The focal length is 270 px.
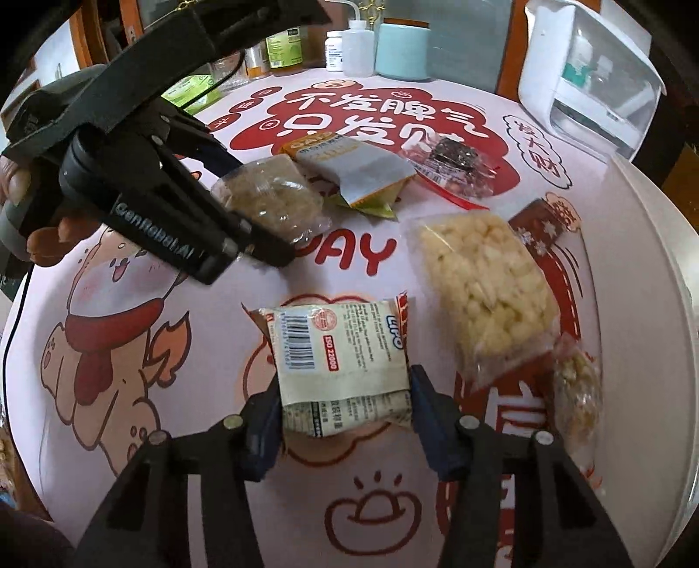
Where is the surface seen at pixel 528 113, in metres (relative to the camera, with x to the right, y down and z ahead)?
(0.357, -0.377, 0.345)

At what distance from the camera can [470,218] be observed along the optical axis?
5.50 inches

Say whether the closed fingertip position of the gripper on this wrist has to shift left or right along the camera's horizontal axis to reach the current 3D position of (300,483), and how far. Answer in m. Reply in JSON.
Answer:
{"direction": "left", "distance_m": 0.025}

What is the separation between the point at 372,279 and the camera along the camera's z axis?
15.7 cm

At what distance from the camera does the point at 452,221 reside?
0.455ft

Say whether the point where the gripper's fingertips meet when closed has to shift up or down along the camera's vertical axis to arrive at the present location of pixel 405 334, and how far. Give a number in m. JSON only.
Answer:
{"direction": "up", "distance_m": 0.021}

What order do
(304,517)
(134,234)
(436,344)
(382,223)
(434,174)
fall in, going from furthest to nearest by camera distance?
(434,174) > (382,223) > (436,344) > (304,517) > (134,234)

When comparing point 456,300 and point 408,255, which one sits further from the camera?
point 408,255

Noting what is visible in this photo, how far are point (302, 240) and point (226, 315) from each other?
6.9 cm

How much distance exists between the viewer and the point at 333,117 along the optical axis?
27.2cm

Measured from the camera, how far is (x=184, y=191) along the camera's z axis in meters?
0.092

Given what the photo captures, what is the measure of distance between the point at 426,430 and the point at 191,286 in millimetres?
163

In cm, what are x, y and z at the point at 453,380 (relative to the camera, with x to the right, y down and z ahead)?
(5.3, 4.1, 12.7)

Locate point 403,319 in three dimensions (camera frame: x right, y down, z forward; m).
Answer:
(0.026, 0.009, 0.128)

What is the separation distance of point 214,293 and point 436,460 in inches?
5.96

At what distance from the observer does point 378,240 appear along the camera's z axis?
0.562ft

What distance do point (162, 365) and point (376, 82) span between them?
0.514 metres

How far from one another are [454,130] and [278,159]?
8.86 inches

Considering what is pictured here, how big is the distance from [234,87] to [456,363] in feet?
2.134

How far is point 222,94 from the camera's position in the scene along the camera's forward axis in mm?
391

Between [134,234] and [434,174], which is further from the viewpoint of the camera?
[434,174]

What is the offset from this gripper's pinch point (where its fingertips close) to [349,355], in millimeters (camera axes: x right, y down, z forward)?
(-1, -14, -20)

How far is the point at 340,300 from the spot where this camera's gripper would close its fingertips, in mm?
43

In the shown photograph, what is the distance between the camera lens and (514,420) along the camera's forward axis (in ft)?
0.374

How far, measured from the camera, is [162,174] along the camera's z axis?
76mm

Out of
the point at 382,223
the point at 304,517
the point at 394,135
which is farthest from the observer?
the point at 394,135

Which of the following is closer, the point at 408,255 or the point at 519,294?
the point at 519,294
